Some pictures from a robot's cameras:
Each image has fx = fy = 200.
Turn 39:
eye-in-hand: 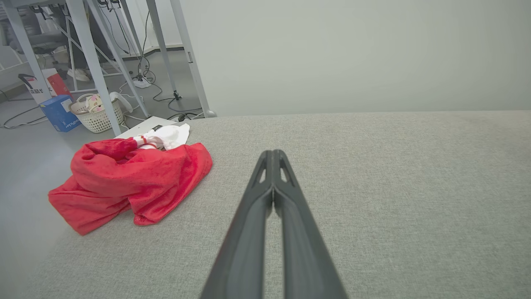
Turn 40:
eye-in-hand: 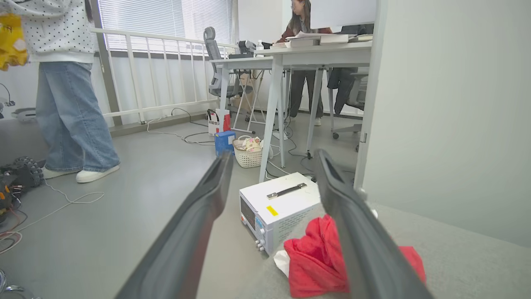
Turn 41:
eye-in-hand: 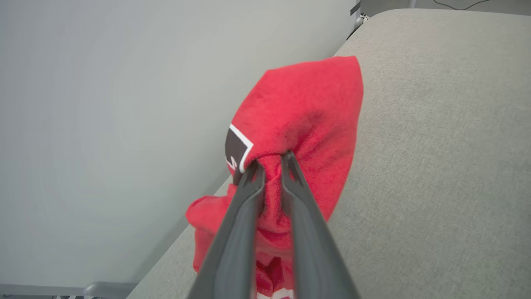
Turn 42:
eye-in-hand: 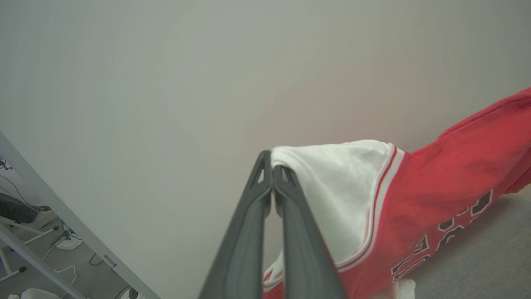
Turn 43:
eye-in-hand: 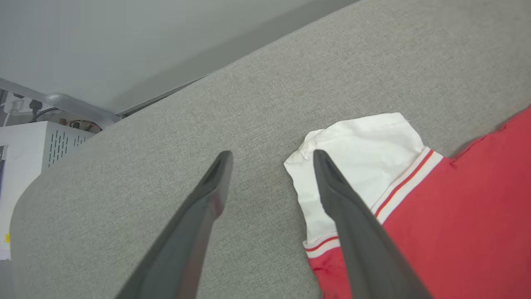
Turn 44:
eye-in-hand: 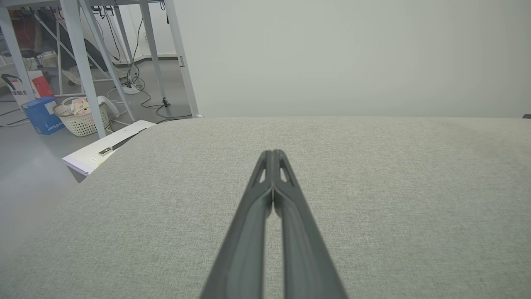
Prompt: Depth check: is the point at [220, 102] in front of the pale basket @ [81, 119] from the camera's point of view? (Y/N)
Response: Y.

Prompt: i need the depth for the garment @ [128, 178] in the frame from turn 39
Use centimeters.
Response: 21.0

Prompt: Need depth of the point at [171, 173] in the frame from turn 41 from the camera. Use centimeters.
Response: 46.3

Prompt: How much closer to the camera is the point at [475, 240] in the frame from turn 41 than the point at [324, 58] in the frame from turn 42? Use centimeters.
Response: 9.7

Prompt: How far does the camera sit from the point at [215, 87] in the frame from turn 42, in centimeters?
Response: 27.2

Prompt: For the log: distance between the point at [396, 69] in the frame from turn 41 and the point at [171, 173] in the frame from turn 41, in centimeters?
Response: 50.7

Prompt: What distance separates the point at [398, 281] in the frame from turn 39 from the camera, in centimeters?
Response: 17.4

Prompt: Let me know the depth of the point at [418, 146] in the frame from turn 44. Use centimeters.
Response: 32.4

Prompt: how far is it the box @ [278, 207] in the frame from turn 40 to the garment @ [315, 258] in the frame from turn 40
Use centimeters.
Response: 46.5

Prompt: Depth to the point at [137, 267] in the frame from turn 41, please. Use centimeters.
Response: 47.4

